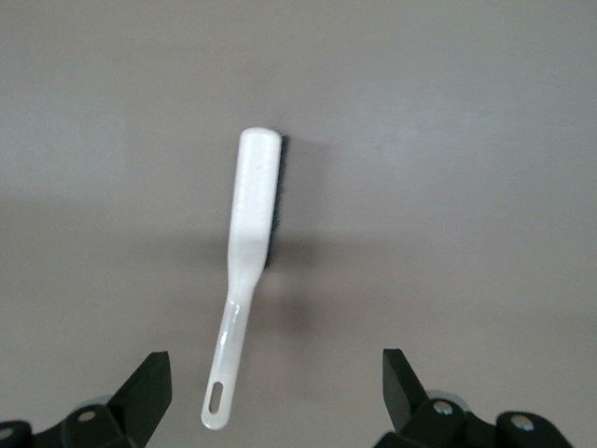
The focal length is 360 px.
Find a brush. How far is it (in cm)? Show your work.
Position in the image: (262, 147)
Endpoints: (225, 425), (266, 129)
Span in pixels = sqrt((266 - 225)**2 + (425 - 129)**2) = 299 px
Real span ~ 29.1 cm
Distance = focal length * real span / span in pixels = 360 * 29.1 / 299 = 35.0 cm
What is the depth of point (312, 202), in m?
0.38
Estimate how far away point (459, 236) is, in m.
0.36
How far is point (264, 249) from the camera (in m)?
0.36
